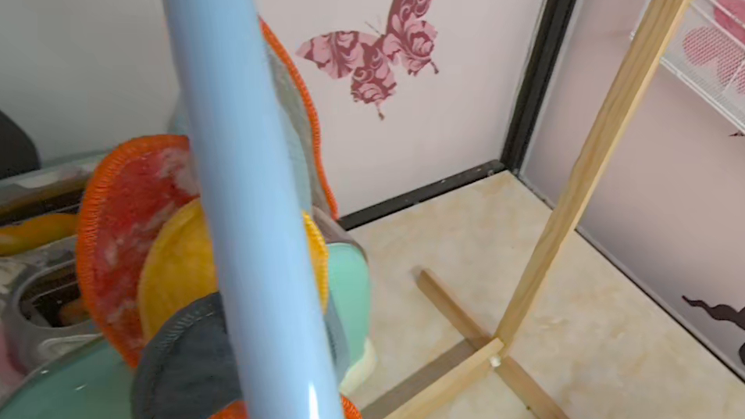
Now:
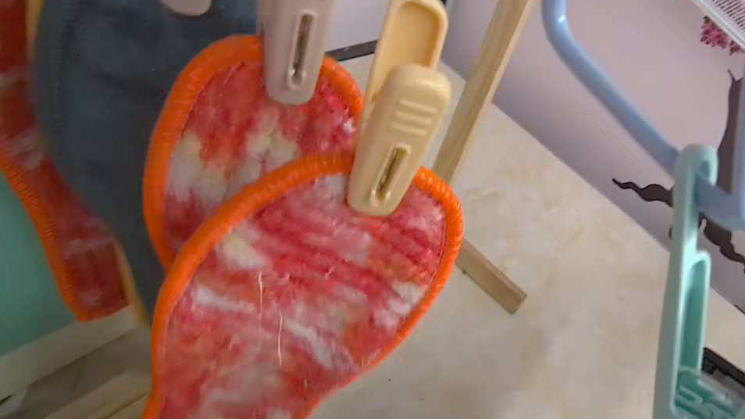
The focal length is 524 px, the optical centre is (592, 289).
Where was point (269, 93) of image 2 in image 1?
moved
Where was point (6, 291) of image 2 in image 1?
out of view
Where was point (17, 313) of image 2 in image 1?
out of view
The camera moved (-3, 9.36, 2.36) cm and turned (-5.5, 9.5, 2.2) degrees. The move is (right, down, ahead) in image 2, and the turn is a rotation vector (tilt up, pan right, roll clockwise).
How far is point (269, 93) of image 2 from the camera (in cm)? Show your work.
In image 1: it moved, so can't triangulate
Depth ≈ 16.3 cm
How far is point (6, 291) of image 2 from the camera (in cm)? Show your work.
In image 1: out of view, so can't triangulate
Depth ≈ 28.6 cm
